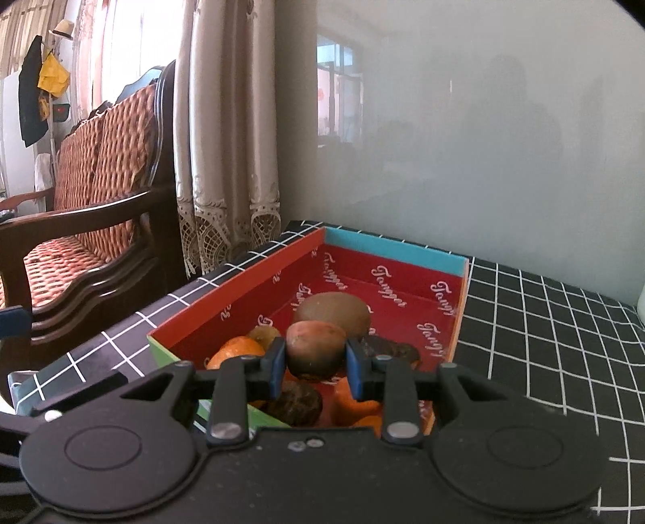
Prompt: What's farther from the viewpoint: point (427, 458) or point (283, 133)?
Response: point (283, 133)

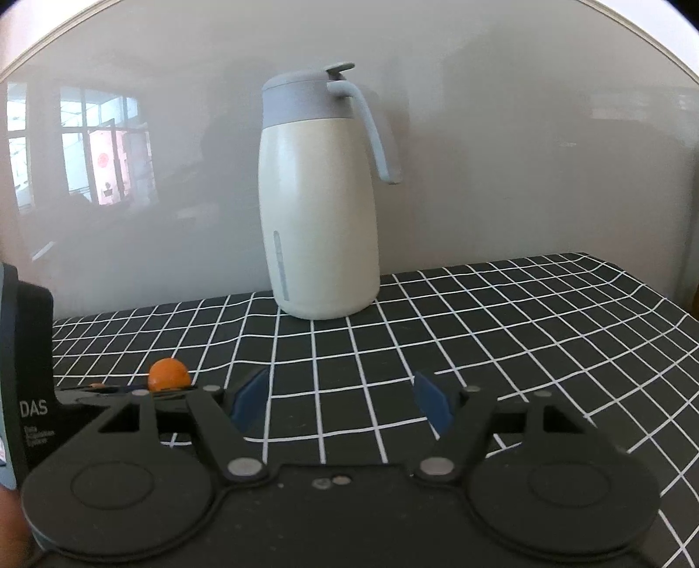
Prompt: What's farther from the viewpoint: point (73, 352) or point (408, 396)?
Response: point (73, 352)

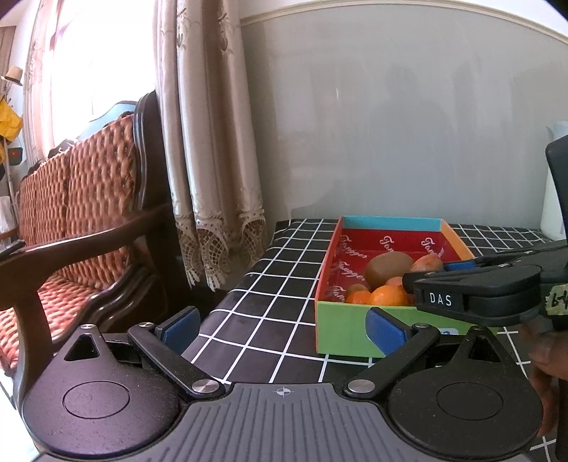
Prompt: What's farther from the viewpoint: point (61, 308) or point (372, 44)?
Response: point (61, 308)

